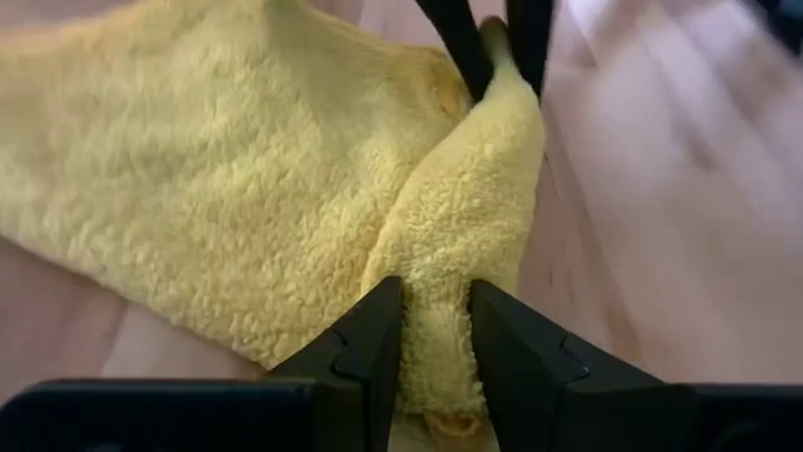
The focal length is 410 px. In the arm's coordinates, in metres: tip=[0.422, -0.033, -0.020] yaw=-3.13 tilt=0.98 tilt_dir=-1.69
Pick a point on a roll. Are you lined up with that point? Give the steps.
Roll: at (458, 239)
Spot straight below the gripper: (442, 300)
Error right in the image ≈ 0.002 m
Error up in the image ≈ 0.014 m
Image right, in the arm's axes = (cos(yaw), sin(yaw)) = (cos(-3.13), sin(-3.13)) = (-1.000, -0.012)
Image up, in the arm's axes = (-sin(yaw), cos(yaw)) = (0.012, -1.000)
Move = error right × image right + error up × image up = 0.002 × (-1.000, -0.012) + 0.014 × (0.012, -1.000) = (-0.002, -0.014) m
New position = tip + move = (0.422, -0.033) + (-0.002, -0.014) = (0.420, -0.047) m
Length of the move = √((-0.002)² + (-0.014)²) = 0.014 m
Lined up (within 0.02 m)? 0.014 < 0.02, so yes
